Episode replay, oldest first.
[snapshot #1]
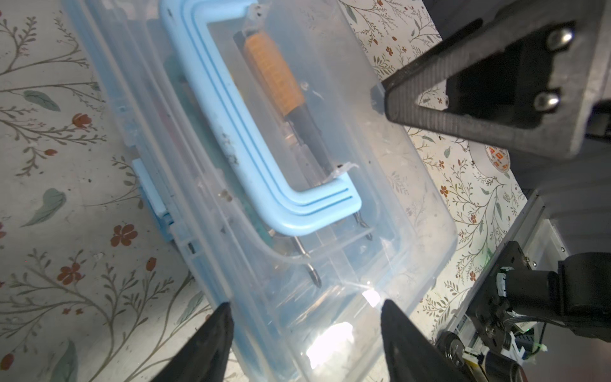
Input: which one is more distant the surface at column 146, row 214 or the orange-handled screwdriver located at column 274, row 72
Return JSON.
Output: {"estimate": "surface at column 146, row 214"}
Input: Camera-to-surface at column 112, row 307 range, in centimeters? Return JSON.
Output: {"estimate_cm": 15.5}
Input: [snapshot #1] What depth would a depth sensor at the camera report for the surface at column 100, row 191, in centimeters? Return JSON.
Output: {"estimate_cm": 16.7}
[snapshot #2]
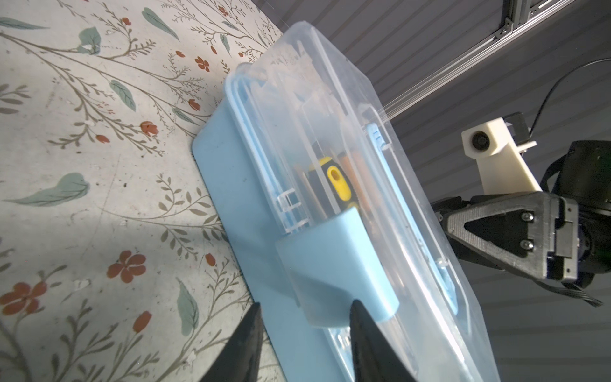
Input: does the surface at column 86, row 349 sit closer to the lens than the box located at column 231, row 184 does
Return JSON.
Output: {"estimate": true}
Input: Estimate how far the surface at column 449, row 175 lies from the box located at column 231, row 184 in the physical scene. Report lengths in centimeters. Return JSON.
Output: {"estimate_cm": 70.4}
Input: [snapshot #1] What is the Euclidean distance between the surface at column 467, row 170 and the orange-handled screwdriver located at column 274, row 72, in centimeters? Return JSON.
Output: {"estimate_cm": 42.5}
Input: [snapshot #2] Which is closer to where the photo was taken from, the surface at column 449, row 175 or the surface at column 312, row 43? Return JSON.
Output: {"estimate": "surface at column 312, row 43"}
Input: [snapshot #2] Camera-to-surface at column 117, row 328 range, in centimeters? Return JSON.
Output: {"estimate_cm": 10.9}
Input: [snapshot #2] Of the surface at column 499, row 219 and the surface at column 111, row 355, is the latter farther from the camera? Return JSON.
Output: {"estimate": false}
